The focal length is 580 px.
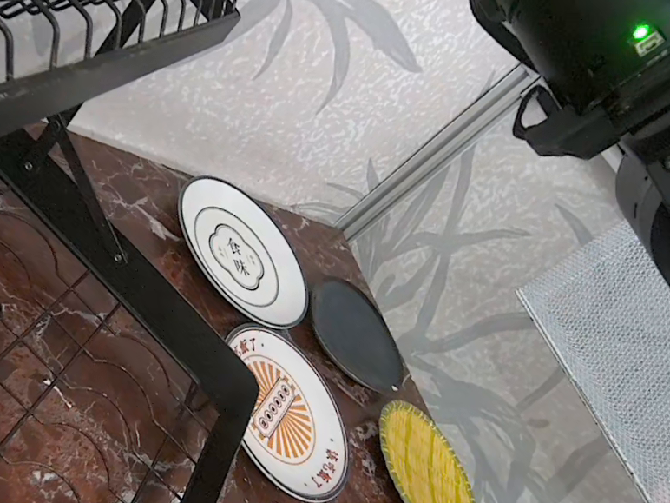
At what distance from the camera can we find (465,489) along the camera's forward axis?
77.3cm

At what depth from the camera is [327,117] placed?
836 millimetres

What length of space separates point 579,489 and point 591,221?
0.330 m

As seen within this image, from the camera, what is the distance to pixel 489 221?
3.111 feet

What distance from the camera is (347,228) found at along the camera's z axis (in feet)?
3.435

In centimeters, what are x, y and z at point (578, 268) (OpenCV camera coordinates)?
(29.7, 2.6, 82.6)

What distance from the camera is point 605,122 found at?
24.2cm

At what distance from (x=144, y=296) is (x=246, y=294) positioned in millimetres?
206

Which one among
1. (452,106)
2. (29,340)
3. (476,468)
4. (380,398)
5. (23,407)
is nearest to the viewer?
(23,407)

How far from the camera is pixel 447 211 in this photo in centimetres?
98.7

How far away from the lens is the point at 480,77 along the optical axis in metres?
0.926

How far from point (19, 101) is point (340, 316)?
2.145 ft

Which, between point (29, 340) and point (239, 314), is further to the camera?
point (239, 314)

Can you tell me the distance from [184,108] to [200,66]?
0.054 metres

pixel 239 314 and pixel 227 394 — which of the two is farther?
pixel 239 314

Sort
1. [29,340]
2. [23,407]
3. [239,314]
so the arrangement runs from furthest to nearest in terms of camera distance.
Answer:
[239,314] > [29,340] > [23,407]

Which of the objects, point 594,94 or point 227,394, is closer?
point 594,94

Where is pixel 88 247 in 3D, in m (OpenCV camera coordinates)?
(-0.202, -0.004, 0.449)

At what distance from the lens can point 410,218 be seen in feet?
3.341

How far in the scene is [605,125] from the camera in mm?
242

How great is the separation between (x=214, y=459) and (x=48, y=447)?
0.401ft

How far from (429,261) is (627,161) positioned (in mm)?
703

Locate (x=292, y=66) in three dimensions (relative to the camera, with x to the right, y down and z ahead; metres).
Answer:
(-0.058, -0.206, 0.731)
